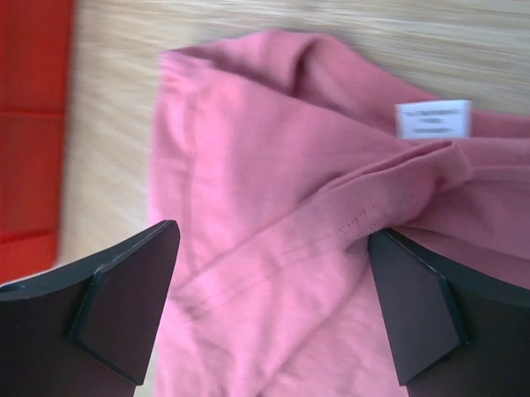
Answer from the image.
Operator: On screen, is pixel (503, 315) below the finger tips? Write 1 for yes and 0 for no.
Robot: 1
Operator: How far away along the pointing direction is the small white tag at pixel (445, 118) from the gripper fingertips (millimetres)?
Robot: 25 mm
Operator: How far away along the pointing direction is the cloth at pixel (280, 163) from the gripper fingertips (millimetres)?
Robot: 36 mm
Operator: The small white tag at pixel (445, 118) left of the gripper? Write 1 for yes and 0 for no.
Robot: 0
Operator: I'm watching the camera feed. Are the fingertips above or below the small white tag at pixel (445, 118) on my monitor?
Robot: below
